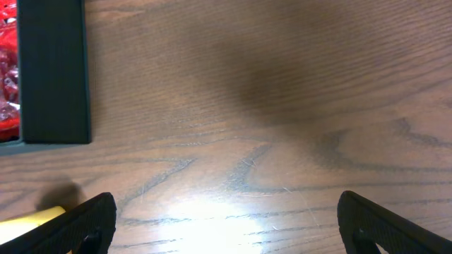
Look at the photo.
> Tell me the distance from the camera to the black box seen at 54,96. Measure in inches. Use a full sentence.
Along the camera's viewing axis, the black box seen at 54,96 is 8.6 inches out.
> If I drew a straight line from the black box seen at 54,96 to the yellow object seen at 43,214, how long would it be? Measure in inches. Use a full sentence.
The vector from the black box seen at 54,96 to the yellow object seen at 43,214 has a length of 4.5 inches.
